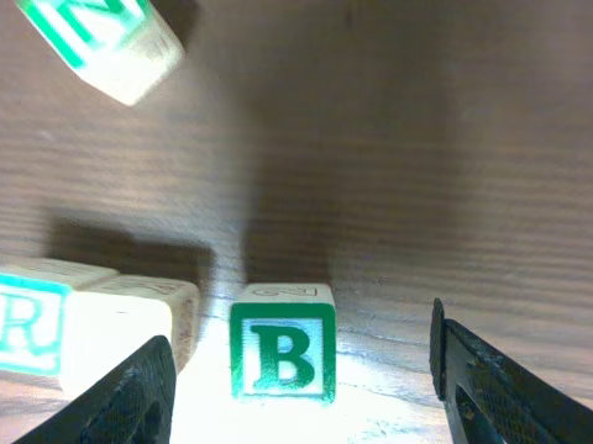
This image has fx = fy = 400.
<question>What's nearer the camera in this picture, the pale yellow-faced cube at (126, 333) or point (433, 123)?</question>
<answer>The pale yellow-faced cube at (126, 333).</answer>
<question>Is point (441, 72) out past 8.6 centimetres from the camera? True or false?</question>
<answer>true</answer>
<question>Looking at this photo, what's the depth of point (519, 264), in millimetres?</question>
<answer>139 millimetres or so.</answer>
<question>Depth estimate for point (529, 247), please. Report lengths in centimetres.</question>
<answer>It's roughly 13.9 centimetres from the lens.</answer>
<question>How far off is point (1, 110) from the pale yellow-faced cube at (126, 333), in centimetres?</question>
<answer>My estimate is 9.9 centimetres.</answer>
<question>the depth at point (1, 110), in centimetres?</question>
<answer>About 14.5 centimetres.</answer>
